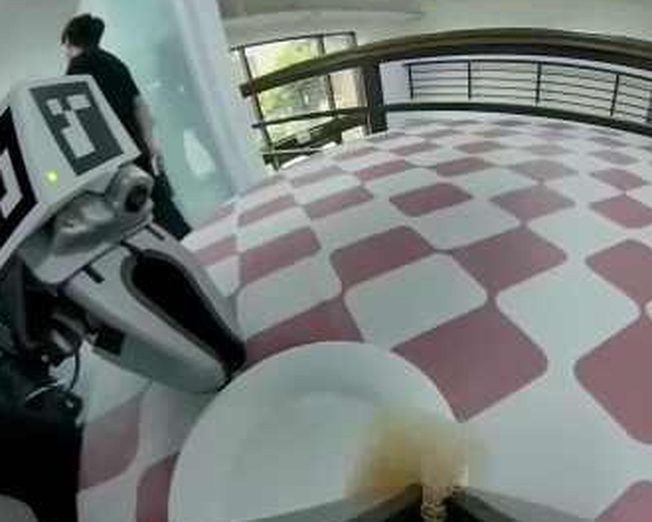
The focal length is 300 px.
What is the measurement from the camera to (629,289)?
13.4cm

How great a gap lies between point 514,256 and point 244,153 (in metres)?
1.405

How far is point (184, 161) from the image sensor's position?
57.64 inches

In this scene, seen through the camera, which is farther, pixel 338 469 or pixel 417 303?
pixel 417 303

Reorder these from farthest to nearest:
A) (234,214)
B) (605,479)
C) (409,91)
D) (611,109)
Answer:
(409,91)
(611,109)
(234,214)
(605,479)

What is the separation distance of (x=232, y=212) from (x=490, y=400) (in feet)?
1.452

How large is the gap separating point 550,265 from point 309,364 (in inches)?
7.39

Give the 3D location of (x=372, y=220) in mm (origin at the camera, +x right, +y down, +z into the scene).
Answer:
(46, -43, 313)

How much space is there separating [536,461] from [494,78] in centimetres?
614.0

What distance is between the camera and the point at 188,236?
45.9 cm

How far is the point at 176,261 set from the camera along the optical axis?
20.8cm

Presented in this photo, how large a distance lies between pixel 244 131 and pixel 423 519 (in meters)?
1.536

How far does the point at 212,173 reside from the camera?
1.483 metres

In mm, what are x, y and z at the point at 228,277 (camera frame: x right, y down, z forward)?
(-98, 15, 310)

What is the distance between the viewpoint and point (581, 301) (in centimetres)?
14.3

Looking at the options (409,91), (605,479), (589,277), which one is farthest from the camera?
(409,91)

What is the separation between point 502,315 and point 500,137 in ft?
1.508

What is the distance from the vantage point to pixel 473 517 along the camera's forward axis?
0.182 feet

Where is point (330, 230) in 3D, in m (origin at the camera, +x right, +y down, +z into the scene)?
(0.005, -0.032, 0.321)

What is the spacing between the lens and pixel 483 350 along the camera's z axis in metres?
0.144

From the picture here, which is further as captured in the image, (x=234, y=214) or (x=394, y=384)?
(x=234, y=214)

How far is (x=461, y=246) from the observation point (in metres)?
0.232

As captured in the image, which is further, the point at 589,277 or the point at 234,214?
the point at 234,214
